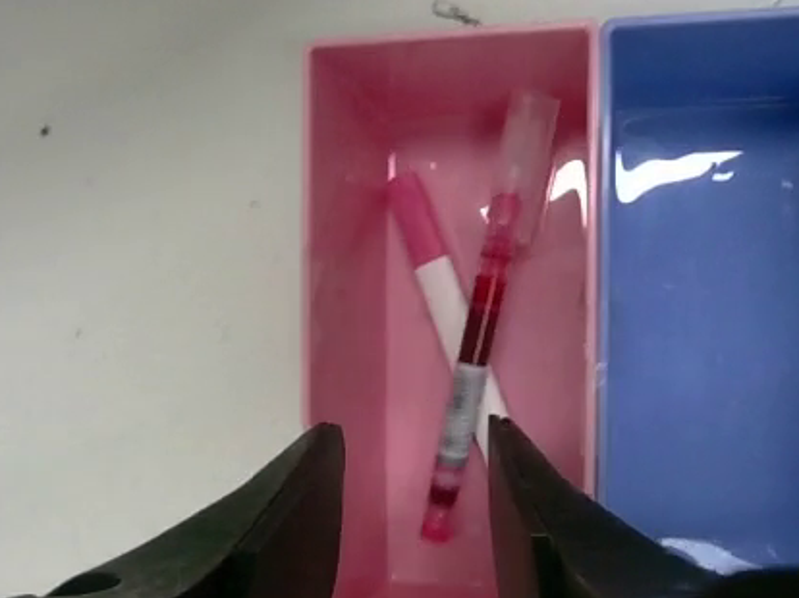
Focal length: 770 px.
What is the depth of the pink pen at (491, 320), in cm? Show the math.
Physical size ~ 14.2 cm
Opposite edges: (446, 539), (539, 95)
Apparent size = sqrt((539 - 446)**2 + (539 - 95)**2) = 454 px
Depth = focal length * physical size / apparent size = 770 * 14.2 / 454 = 24.1 cm
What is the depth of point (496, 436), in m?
0.135
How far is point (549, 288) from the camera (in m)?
0.244
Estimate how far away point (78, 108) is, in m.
0.287
